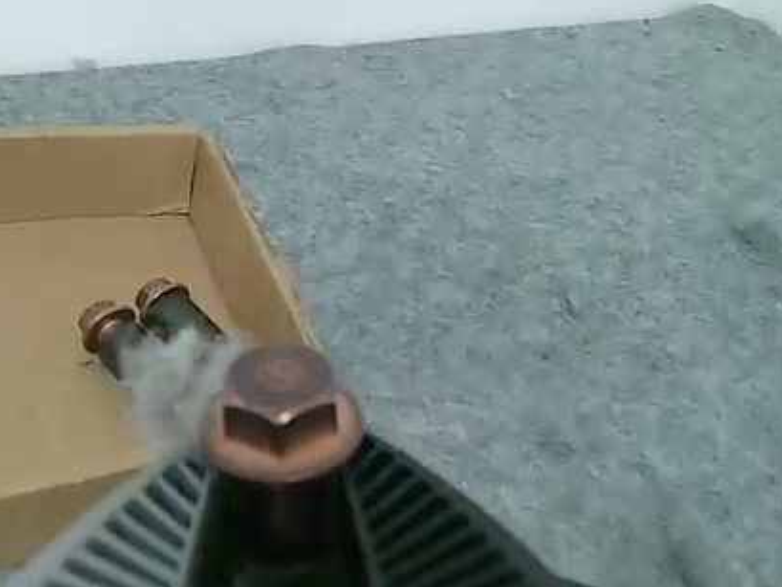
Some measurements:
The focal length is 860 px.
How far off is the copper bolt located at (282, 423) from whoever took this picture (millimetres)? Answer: around 116 millimetres
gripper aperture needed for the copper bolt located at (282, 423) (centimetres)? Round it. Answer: around 2 centimetres
